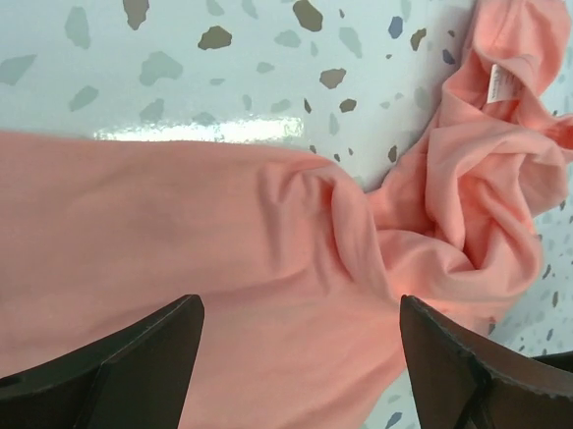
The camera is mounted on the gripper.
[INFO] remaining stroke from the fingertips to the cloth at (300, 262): 7.8 centimeters
